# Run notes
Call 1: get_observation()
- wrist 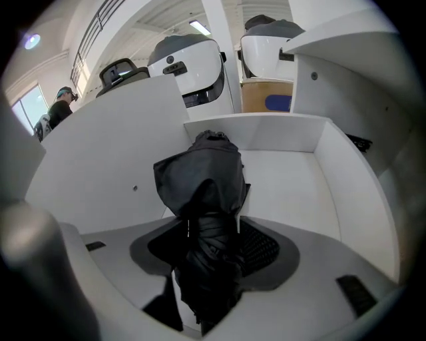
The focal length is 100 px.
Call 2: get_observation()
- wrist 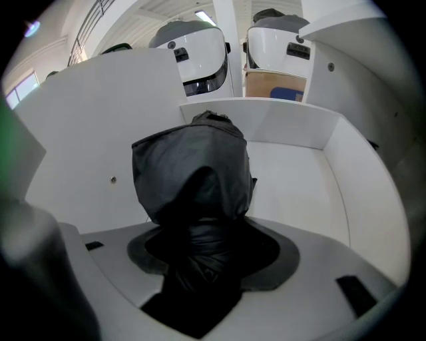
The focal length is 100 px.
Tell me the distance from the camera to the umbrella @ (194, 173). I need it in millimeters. 66
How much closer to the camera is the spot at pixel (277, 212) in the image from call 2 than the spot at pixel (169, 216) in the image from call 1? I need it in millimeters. 59
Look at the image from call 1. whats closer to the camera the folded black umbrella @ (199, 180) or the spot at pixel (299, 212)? folded black umbrella @ (199, 180)
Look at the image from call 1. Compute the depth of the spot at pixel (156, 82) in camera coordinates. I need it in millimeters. 130
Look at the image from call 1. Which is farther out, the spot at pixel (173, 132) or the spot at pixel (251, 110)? spot at pixel (251, 110)
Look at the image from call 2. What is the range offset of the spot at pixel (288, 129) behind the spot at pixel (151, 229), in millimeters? 78
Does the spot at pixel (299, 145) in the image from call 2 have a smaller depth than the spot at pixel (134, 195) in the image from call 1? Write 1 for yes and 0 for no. 0
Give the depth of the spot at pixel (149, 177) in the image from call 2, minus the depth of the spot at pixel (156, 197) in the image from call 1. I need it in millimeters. -80
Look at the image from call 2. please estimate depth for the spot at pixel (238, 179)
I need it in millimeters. 88
